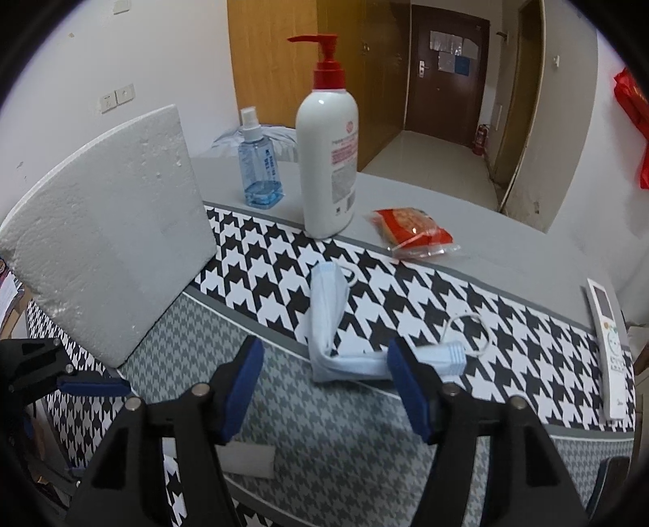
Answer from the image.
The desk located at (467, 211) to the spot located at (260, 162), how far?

0.276 m

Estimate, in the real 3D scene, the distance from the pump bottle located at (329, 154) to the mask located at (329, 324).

0.136 m

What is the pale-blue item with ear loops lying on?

The face mask is lying on a houndstooth-patterned cloth on the table.

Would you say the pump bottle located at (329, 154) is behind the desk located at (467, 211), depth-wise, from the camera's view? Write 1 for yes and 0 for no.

0

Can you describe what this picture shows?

A robot gripper reaches over a table with a patterned cloth, where a face mask, bottles, a small orange-and-clear packet, a white remote and a white foam piece sit, with a dark door in the background.

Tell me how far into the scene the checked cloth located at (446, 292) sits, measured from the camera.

0.206 m

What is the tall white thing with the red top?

A pump bottle

